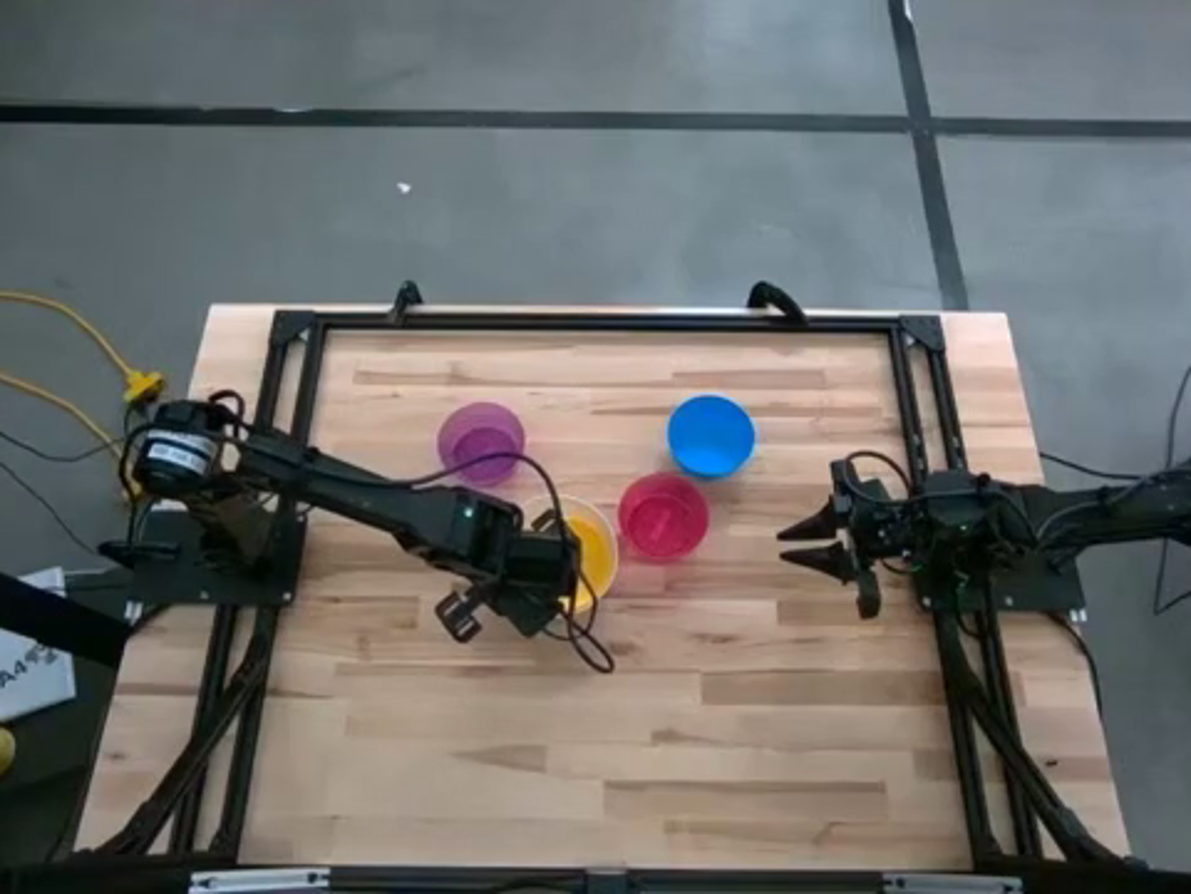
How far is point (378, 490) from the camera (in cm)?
71.4
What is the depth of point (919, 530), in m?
0.870
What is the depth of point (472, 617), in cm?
89.1
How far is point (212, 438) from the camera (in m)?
0.695
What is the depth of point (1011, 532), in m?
0.846
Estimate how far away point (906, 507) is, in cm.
88.8
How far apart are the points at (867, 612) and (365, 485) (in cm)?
54.3
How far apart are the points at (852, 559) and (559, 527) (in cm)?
33.1
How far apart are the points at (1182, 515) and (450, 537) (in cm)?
75.7
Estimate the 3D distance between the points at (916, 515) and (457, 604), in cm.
52.4
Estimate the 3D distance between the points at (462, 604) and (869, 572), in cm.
45.0
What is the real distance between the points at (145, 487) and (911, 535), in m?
0.757
